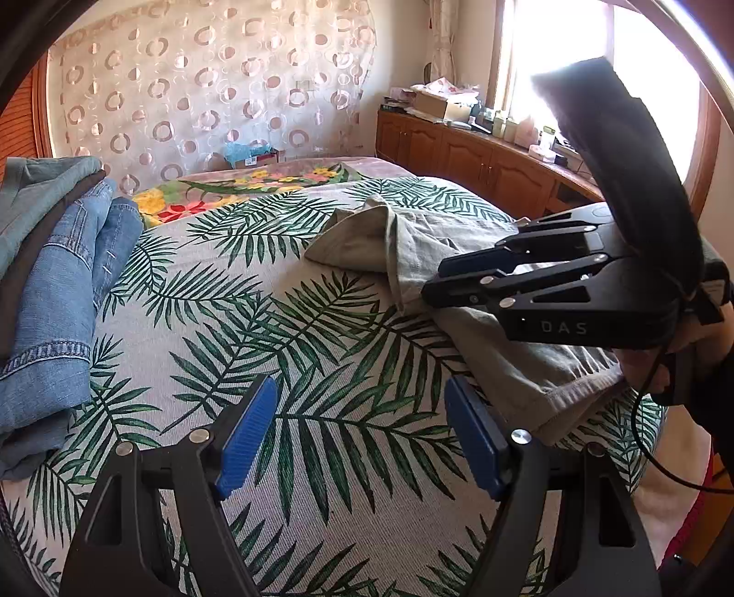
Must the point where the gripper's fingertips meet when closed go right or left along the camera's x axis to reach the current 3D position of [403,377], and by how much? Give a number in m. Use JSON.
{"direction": "right", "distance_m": 0.026}

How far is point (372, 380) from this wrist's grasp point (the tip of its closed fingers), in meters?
0.03

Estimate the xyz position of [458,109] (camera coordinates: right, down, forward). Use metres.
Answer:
(0.600, -1.210, 1.326)

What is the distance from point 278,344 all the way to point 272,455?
70 mm

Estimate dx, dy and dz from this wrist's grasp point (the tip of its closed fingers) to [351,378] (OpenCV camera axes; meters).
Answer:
(-0.004, 0.004, 0.027)

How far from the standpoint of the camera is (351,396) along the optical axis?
150 millimetres

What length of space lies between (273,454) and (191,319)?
114 millimetres

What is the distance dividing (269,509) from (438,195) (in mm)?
388

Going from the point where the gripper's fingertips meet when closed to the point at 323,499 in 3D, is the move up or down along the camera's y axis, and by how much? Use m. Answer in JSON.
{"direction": "down", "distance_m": 0.052}

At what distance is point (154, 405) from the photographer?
5.05 inches

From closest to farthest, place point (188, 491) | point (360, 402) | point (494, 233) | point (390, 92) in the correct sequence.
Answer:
point (188, 491), point (360, 402), point (494, 233), point (390, 92)

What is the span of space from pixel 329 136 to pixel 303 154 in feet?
0.73

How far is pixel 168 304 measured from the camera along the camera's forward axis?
0.18m

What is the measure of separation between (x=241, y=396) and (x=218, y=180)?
119.8 centimetres

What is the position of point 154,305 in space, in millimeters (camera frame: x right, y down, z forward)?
(-162, -4, 182)

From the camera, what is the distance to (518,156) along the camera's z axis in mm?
1025

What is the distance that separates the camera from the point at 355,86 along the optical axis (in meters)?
1.53

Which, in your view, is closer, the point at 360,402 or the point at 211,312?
the point at 360,402

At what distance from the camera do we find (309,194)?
33.4 cm

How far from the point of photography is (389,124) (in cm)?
171.9

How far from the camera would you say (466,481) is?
0.383 ft

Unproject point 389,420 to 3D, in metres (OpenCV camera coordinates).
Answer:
(0.016, 0.058, 0.141)

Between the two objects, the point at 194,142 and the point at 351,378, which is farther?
the point at 194,142

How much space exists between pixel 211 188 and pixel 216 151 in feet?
2.70

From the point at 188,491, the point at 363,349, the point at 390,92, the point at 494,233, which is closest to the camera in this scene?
the point at 188,491

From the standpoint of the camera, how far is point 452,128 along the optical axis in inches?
51.00
